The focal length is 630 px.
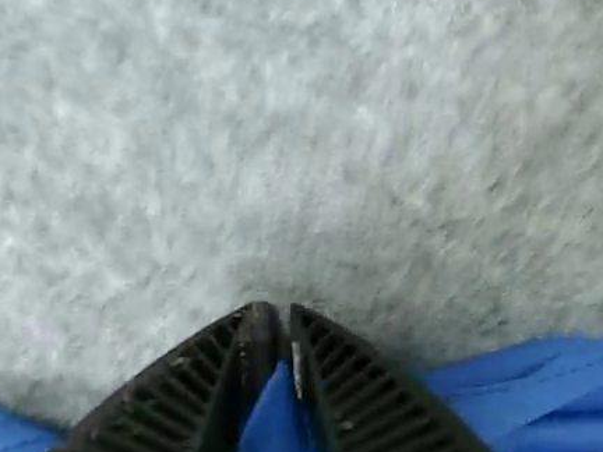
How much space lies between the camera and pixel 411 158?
0.108 meters

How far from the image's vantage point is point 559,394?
0.395 ft

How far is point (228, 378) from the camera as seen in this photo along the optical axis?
10.7 centimetres

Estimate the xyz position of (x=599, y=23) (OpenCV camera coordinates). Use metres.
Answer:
(0.049, -0.034, 0.105)

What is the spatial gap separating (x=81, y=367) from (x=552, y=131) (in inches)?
3.62

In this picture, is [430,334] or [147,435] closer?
[147,435]

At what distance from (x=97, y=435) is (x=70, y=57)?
0.056 metres

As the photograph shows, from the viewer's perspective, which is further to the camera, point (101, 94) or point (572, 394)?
point (572, 394)

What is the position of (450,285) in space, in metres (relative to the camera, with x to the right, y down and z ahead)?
(0.027, 0.011, 0.117)

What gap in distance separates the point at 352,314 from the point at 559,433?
4.7cm

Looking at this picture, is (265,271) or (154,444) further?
(265,271)

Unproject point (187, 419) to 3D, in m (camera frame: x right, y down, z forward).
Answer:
(-0.017, 0.029, 0.096)

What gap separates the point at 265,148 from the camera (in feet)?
0.345

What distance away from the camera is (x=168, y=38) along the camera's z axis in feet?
0.322

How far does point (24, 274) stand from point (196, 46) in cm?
4.8

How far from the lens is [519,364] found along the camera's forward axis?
0.121 m

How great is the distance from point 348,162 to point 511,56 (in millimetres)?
32

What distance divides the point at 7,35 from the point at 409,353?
0.286ft

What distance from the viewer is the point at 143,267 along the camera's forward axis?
0.109 m

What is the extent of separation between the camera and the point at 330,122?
105 millimetres

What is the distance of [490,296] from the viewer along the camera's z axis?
11.8cm
